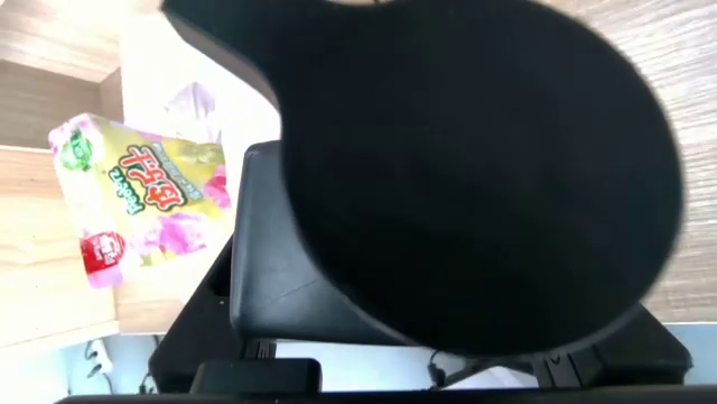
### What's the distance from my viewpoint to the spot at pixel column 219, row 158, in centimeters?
41.2 cm

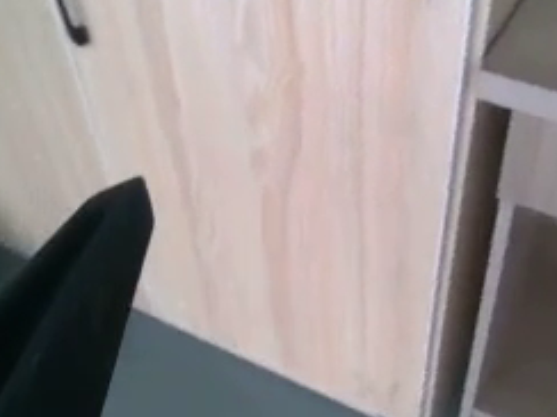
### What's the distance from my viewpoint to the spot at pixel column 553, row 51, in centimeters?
57.2 cm

